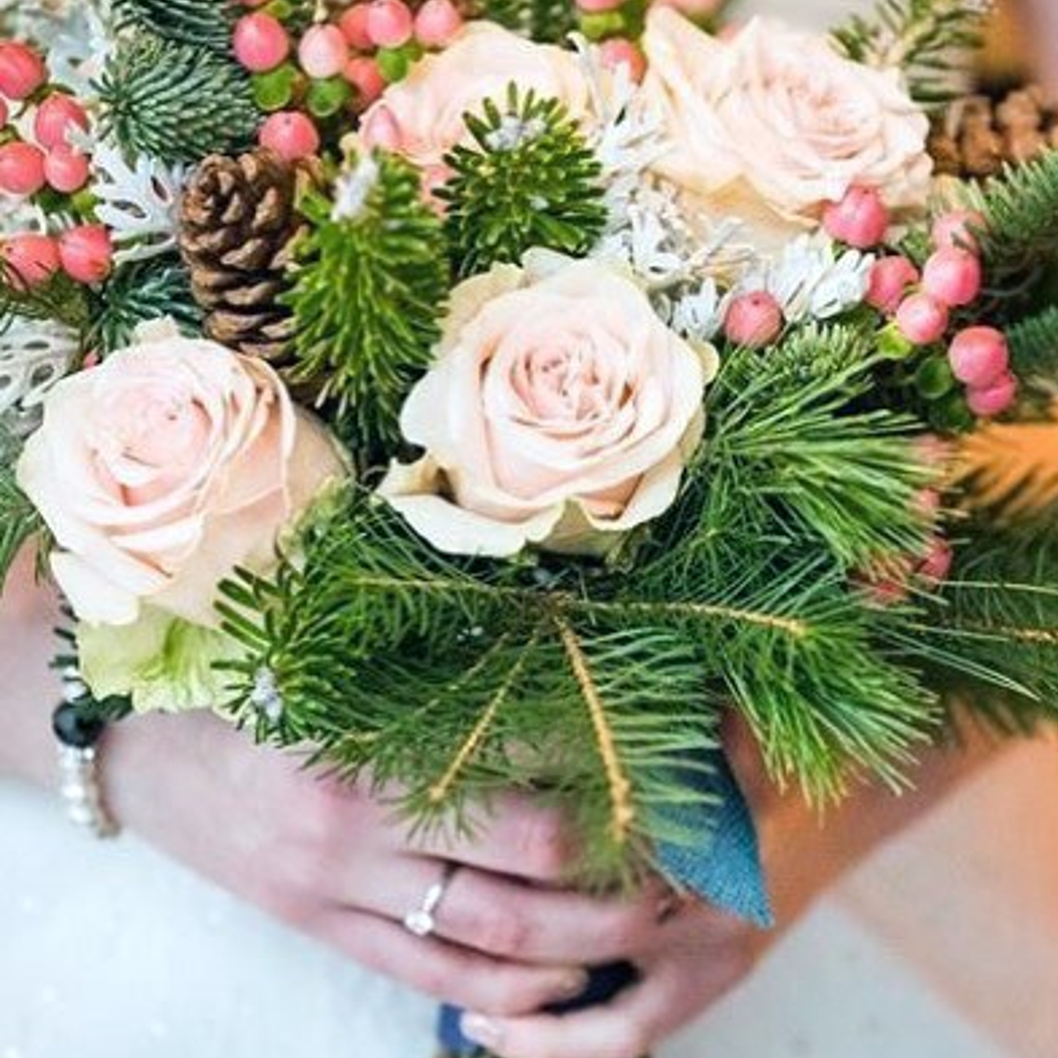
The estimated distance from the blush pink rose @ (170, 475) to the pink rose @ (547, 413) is 10 cm.
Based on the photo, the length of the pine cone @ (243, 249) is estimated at 6 cm.
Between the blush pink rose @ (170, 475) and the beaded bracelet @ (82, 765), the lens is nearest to the blush pink rose.
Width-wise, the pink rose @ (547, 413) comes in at 9 cm.
